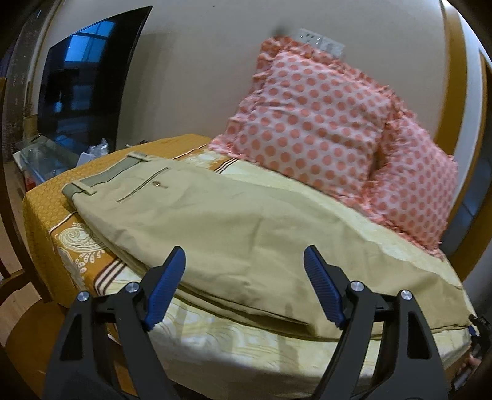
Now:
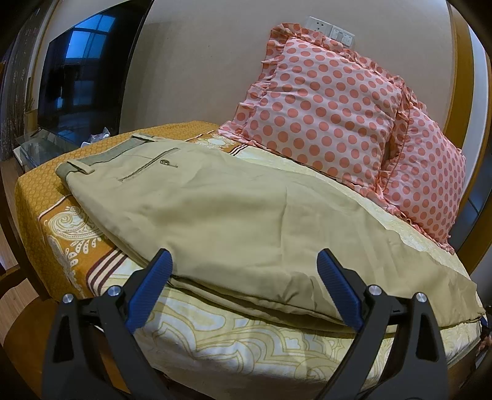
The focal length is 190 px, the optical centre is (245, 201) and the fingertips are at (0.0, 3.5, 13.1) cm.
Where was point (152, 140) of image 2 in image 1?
[145, 160]
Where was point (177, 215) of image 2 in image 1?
[166, 231]
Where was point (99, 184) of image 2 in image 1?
[100, 203]
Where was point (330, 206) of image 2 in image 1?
[307, 219]
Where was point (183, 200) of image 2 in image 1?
[171, 218]
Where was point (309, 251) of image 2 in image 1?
[278, 262]
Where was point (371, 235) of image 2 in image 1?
[347, 247]
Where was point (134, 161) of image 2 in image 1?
[130, 182]
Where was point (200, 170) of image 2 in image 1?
[187, 189]
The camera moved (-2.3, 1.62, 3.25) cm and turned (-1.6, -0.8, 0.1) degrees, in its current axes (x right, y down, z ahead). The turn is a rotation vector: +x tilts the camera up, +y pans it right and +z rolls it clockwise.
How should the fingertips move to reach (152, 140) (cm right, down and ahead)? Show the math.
Same point in image 1: (145, 160)
Lens distortion: too large to triangulate
Estimated depth ≈ 27.2 cm
Right of the camera ≈ -15.3 cm
Down from the camera ≈ -9.9 cm
Offset = (right, down, depth) - fingertips = (-15.3, -9.9, 27.2) - (0.0, 3.5, 13.1) = (-15.3, -13.4, 14.1) cm
Between the fingers? no
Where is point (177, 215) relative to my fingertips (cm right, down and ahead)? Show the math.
Same point in image 1: (166, 231)
Lens distortion: too large to triangulate
Estimated depth ≈ 14.4 cm
Right of the camera ≈ -5.4 cm
Down from the camera ≈ 1.1 cm
Offset = (right, down, depth) - fingertips = (-5.4, 1.1, 14.4) - (0.0, 3.5, 13.1) = (-5.4, -2.4, 1.3) cm
Between the fingers? no
